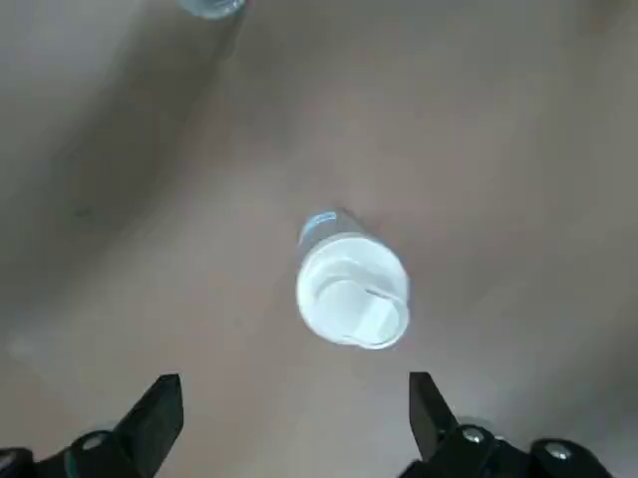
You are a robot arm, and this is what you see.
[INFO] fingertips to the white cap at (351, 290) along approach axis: 4 cm
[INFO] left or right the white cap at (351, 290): Right
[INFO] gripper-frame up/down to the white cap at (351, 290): Up 3 cm
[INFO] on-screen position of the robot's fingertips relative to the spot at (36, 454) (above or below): Above
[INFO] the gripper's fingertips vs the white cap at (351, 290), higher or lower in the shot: Lower
